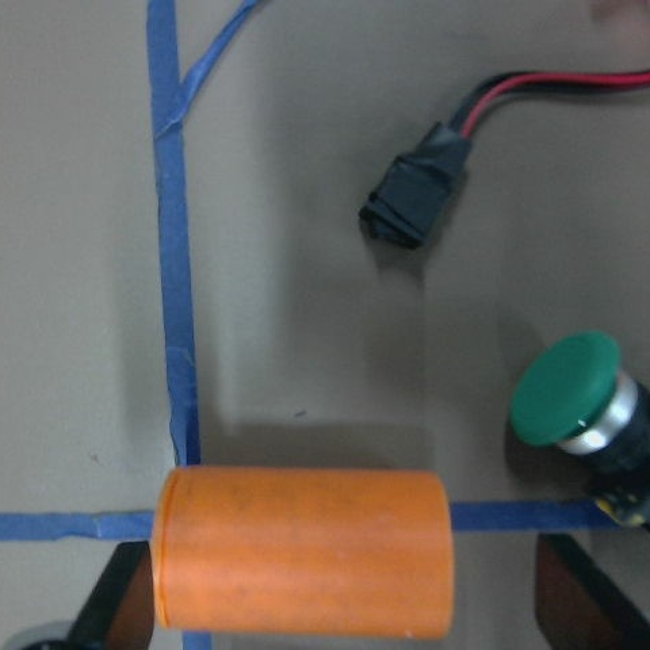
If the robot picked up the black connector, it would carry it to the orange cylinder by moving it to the left in the frame.
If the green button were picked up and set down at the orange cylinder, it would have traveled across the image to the left.
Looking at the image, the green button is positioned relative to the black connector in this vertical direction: down.
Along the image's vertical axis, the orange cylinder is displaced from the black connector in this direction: down.
